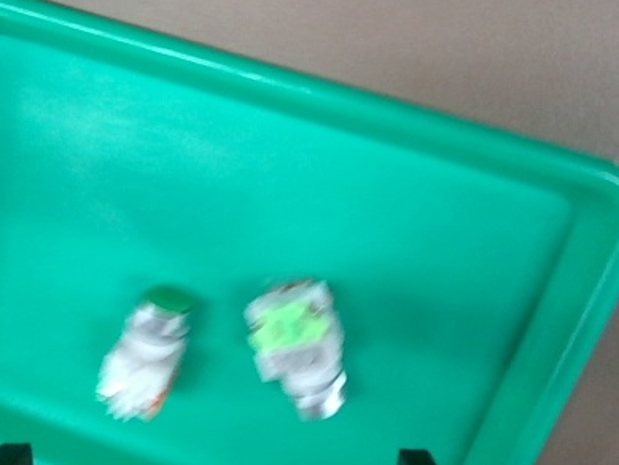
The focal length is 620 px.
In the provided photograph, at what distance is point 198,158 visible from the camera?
0.30 m

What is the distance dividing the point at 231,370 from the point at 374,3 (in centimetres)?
19.7

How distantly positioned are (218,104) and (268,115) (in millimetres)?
24

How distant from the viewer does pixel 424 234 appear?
0.30 meters

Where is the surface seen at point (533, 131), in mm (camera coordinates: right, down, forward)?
(99, -45, 284)

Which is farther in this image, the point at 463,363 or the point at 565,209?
the point at 463,363

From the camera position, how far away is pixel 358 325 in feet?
1.04

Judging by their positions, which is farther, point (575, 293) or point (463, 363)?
point (463, 363)

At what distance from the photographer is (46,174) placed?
0.31 metres

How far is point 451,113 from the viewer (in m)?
0.27

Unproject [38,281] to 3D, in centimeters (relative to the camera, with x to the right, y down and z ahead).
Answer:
(-15.0, 2.7, 32.9)

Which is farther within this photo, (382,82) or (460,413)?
(460,413)

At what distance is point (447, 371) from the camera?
1.050 feet

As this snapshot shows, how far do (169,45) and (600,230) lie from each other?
0.20m

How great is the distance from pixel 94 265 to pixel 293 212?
113 millimetres

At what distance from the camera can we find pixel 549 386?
0.29 meters

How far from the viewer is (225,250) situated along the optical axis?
31.4 cm

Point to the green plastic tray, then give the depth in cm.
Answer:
(505, 246), 29.8 cm
